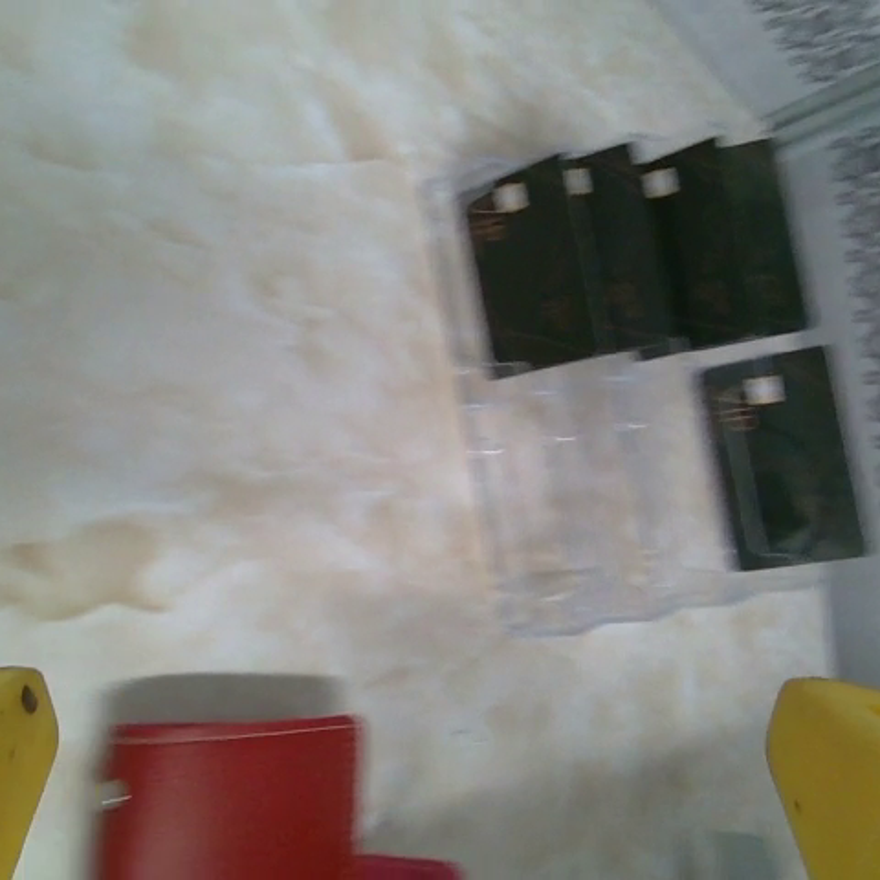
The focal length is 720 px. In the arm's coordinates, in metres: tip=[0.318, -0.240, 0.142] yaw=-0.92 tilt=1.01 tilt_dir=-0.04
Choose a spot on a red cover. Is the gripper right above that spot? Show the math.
Red cover: at (237, 802)
Spot straight below the gripper: (49, 669)
Error right in the picture ≈ 0.046 m
Error up in the picture ≈ -0.035 m
Picture right, in the arm's axes = (cos(yaw), sin(yaw)) = (cos(-0.92), sin(-0.92)) = (0.606, -0.796)
Picture up, in the arm's axes = (-sin(yaw), cos(yaw)) = (0.796, 0.606)
Move = error right × picture right + error up × picture up = 0.046 × (0.606, -0.796) + (-0.035) × (0.796, 0.606) = (0.000, -0.058) m
Target = tip + move = (0.318, -0.240) + (0.000, -0.058) = (0.318, -0.298) m
Length of the move = √(0.000² + (-0.058)²) = 0.058 m
Lined up (within 0.02 m)? 0.058 ≥ 0.02, so no
